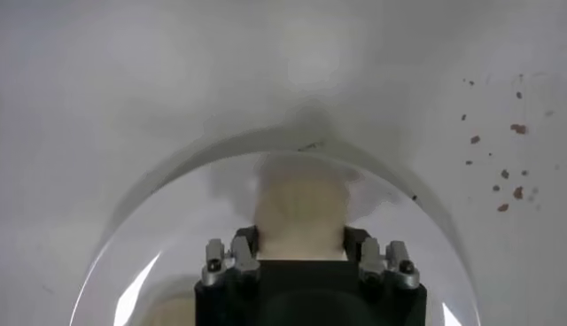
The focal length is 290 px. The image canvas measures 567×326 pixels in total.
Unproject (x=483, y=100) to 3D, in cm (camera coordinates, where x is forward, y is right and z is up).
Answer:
(25.1, 17.1, 5.6)

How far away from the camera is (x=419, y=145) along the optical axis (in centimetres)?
25.0

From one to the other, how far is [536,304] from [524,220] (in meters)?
0.073

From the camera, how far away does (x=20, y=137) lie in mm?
246

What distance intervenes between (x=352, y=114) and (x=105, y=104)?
0.212m

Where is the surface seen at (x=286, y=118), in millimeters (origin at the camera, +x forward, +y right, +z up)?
(249, 0, 39)

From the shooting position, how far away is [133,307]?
0.754 feet

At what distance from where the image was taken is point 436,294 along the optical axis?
0.235m

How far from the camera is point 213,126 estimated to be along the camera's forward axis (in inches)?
9.77

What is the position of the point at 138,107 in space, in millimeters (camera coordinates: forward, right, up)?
(248, -127, 49)

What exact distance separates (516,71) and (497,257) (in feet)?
0.534

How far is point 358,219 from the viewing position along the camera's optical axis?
9.70 inches

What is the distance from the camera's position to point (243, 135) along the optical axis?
0.815 feet

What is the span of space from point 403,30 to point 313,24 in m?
0.079

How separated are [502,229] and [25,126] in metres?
0.421

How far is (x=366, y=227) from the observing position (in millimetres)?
245

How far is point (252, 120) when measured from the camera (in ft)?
0.816

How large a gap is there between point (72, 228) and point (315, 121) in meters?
0.226

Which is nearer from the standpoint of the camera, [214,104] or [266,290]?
[266,290]

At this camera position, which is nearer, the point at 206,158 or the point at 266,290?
the point at 266,290
